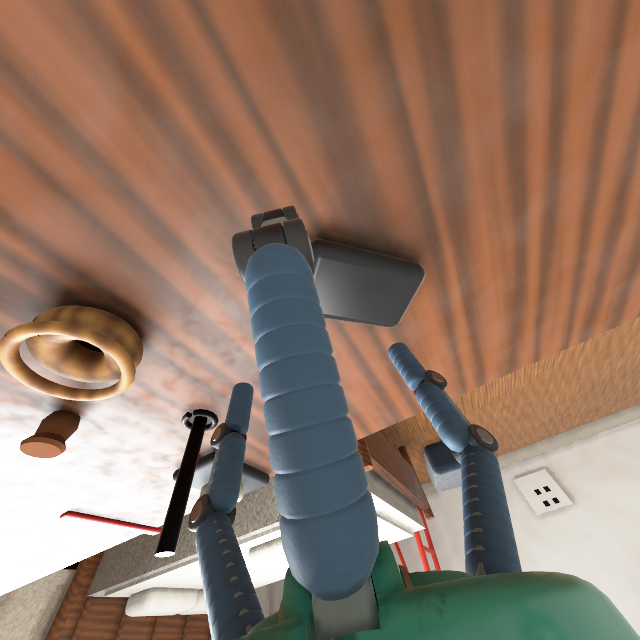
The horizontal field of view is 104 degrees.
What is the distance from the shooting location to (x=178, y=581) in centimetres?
146.6

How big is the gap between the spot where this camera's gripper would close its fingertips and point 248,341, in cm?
10.4

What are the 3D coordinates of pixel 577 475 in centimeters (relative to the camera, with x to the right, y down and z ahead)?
(233.9, 141.2, 223.6)

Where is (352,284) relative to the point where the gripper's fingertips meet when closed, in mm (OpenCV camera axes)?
(34, -38, 30)

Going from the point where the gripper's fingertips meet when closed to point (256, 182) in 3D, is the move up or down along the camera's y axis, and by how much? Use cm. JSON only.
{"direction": "up", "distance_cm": 10.5}

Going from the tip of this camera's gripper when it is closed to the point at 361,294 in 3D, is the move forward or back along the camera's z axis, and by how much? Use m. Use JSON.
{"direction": "forward", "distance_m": 0.037}

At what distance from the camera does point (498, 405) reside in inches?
76.50

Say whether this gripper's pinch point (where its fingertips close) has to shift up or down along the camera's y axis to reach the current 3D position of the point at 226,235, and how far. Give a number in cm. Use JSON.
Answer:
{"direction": "up", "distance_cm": 7.4}

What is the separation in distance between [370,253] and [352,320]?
6.3 cm

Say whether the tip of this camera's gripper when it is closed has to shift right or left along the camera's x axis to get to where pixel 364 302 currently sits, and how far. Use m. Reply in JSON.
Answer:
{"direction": "right", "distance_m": 0.046}

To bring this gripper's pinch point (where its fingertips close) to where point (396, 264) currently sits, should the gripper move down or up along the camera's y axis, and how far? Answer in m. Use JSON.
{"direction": "up", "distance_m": 0.055}

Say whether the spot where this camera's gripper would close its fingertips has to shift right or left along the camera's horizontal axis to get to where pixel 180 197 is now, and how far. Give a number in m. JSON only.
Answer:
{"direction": "left", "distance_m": 0.090}

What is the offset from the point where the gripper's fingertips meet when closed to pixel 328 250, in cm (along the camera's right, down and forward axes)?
(1.3, -6.2, 1.2)

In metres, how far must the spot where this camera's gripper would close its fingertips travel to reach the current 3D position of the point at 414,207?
0.132

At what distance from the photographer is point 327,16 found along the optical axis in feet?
0.435

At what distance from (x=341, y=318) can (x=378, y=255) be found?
2.51 inches

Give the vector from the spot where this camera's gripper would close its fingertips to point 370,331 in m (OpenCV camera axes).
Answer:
(0.063, 0.004, 0.095)

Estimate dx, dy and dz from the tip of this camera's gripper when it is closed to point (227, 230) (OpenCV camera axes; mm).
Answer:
(-64, -77, 13)

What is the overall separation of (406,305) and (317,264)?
95mm

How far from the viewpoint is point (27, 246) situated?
17.5 centimetres
